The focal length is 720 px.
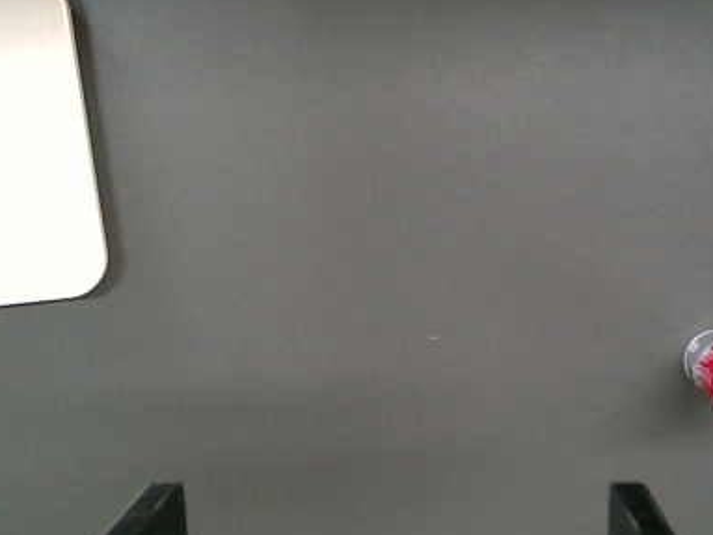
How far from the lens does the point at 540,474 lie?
23.51 inches

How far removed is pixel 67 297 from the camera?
2.087 ft

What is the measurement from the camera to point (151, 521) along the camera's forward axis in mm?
131

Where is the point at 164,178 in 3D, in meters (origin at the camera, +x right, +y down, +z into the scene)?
(-0.157, -0.075, 0.614)

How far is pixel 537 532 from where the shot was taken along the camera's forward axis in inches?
23.75

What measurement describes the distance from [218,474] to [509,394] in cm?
25.9

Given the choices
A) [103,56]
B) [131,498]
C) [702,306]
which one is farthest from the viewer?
[131,498]

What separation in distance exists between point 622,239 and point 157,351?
1.315ft

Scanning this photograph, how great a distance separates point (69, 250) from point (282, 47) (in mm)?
247

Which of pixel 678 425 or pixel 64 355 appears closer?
pixel 678 425

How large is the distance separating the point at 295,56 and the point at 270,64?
0.021 metres

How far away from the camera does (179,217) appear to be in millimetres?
616

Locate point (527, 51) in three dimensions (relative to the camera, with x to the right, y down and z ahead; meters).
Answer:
(0.137, -0.173, 0.560)

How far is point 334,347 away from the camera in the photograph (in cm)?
60.9

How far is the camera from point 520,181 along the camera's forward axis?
1.876 feet

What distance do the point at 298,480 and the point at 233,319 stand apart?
148 mm

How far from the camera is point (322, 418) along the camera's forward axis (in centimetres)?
61.8

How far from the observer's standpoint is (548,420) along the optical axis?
1.939 ft

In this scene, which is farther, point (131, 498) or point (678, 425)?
point (131, 498)

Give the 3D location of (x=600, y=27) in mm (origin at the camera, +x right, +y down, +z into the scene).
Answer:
(194, -192, 549)

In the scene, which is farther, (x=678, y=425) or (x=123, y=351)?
(x=123, y=351)

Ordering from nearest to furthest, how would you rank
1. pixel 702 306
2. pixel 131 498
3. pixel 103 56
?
pixel 702 306
pixel 103 56
pixel 131 498

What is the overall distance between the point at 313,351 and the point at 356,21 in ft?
0.896
